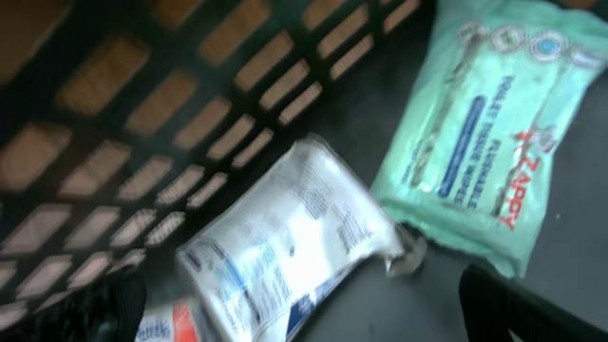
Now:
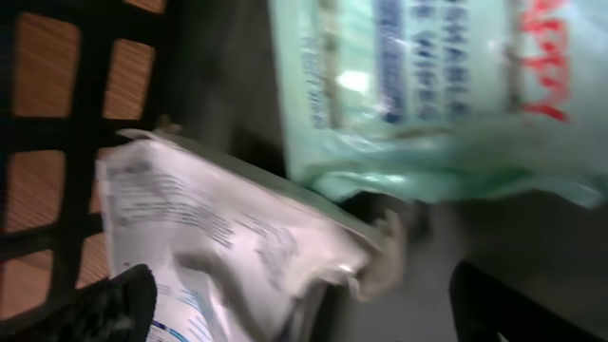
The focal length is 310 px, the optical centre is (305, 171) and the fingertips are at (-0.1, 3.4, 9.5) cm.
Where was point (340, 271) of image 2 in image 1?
[388, 253]
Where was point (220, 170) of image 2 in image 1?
[347, 179]
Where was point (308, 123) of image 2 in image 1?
[398, 178]
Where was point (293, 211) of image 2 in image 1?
[376, 213]
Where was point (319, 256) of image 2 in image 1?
[381, 241]
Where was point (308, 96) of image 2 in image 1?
[406, 166]
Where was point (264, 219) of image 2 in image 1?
[355, 212]
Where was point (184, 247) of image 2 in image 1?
[283, 209]
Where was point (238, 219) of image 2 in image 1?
[337, 206]
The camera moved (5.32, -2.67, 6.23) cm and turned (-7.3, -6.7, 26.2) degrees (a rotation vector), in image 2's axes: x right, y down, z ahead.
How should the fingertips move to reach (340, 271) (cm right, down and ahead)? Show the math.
Same point in image 1: (388, 253)
Lens distortion: small
Without the rotation = (388, 253) rotated by (7.3, 6.7, -26.2) degrees = (445, 162)
Shift in y = 162 - 271 = -109 px
Pixels from centre = 162 - 171 = -9 px
Depth = (focal length * move down - pixels from centre * move ahead) / shift = (310 * (-2.67) - (-9) * 6.23) / (-109) = (-827.7 - (-56.07)) / (-109) = -771.63 / (-109) = 7.1 cm
Right of the camera = (x - centre x) * depth / focal length = (340 - 305) * 7.1 / 310 = 0.8 cm
Down from the camera = (y - centre y) * depth / focal length = (271 - 171) * 7.1 / 310 = 2.3 cm
Offset = (right, down, depth) - fingertips = (0.8, 2.3, 7.1) - (-0.1, 3.4, 9.5) = (0.9, -1.1, -2.4) cm
Would the fingertips close on that exact spot? no
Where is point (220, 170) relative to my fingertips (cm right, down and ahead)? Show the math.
Same point in image 1: (347, 179)
Lens distortion: small
Without the rotation = (347, 179) rotated by (7.3, 6.7, -26.2) degrees = (374, 112)
Shift in x = 374 - 220 = 154 px
Pixels from centre = 374 - 305 = 69 px
Depth = (focal length * move right - pixels from centre * move ahead) / shift = (310 * 5.32 - 69 * 6.23) / 154 = (1649.2 - 429.87) / 154 = 1219.33 / 154 = 7.9 cm
Right of the camera = (x - centre x) * depth / focal length = (220 - 305) * 7.9 / 310 = -2.2 cm
Down from the camera = (y - centre y) * depth / focal length = (170 - 171) * 7.9 / 310 = 0.0 cm
Offset = (right, down, depth) - fingertips = (-2.2, 0.0, 7.9) - (-0.1, 3.4, 9.5) = (-2.1, -3.4, -1.6) cm
Would the fingertips close on that exact spot? no
